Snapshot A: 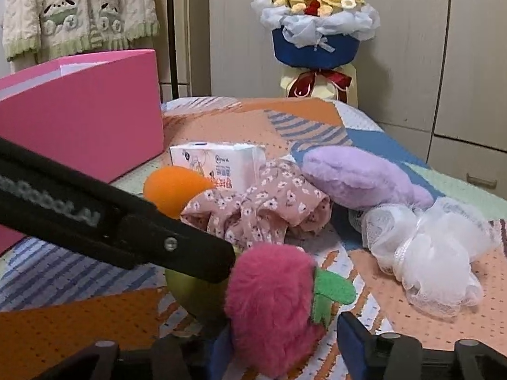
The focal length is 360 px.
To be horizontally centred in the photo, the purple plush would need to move left.
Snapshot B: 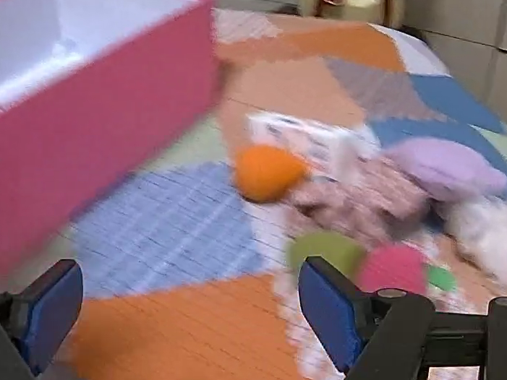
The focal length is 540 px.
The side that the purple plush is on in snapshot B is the right.
